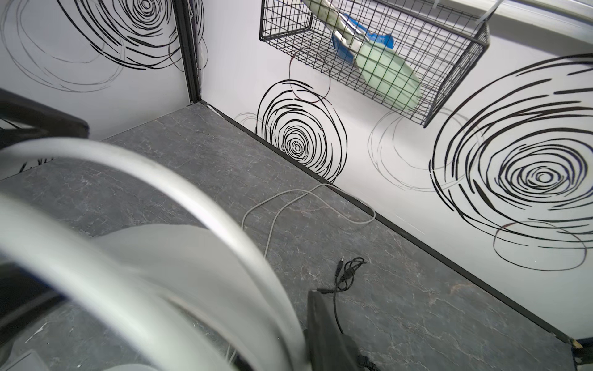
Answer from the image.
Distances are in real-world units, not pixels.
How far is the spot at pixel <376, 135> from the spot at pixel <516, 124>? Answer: 22.2cm.
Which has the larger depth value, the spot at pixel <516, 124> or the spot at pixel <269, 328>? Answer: The spot at pixel <516, 124>.
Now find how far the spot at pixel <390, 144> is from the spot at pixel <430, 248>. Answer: 27.2cm.
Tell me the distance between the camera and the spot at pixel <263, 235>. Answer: 45.0cm.
